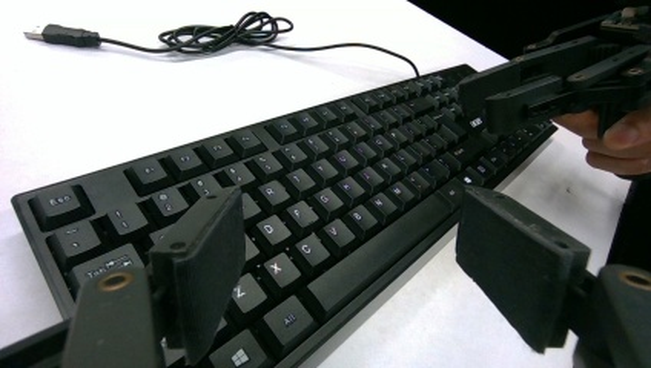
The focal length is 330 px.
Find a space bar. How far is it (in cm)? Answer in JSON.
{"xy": [344, 279], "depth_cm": 15.4}
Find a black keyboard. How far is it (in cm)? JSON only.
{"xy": [350, 170], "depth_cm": 20.4}
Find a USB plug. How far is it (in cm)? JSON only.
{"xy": [57, 34], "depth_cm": 23.7}
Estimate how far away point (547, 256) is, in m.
0.07
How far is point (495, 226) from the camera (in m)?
0.08
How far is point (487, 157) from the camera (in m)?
0.26
